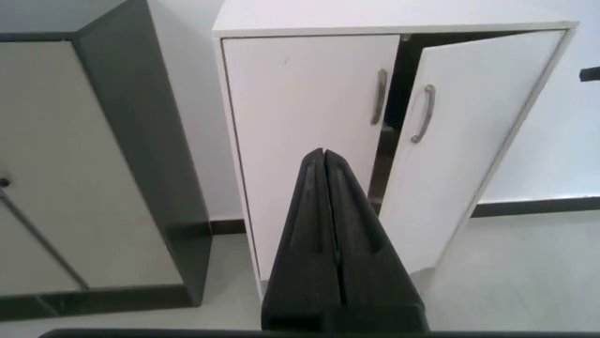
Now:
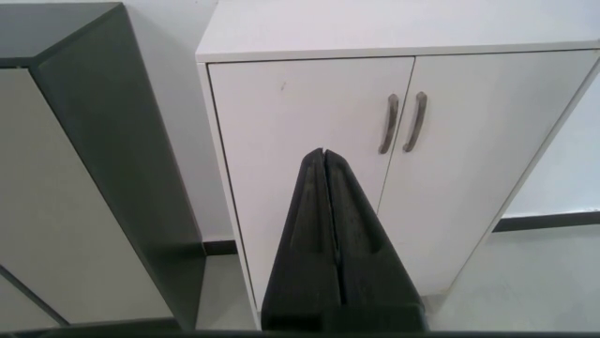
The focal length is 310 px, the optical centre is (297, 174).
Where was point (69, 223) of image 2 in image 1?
[95, 187]
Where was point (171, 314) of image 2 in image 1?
[181, 282]
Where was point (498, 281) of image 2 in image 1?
[488, 262]
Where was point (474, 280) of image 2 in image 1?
[466, 260]
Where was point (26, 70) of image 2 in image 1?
[69, 43]
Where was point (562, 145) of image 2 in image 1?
[550, 132]
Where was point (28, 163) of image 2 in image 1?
[64, 129]
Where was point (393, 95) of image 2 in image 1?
[382, 69]
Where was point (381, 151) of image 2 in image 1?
[372, 122]
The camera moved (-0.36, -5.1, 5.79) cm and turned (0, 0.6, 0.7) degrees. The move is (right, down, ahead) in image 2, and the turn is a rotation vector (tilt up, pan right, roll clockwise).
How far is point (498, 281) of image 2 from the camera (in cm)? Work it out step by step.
Match in image 1: (488, 262)
Lens distortion: small
Corrected for the turn = (488, 262) rotated by (0, -0.6, -0.7) degrees = (485, 259)
Disparity in y = 259 - 281 = -22 px
Pixels from centre = 259 - 174 = 85 px
Depth = (focal length * move down - pixels from centre * move ahead) / disparity = (310 * (-5.1) - 85 * 5.79) / (-22) = (-1581 - 492.15) / (-22) = -2073.15 / (-22) = 94.2 cm
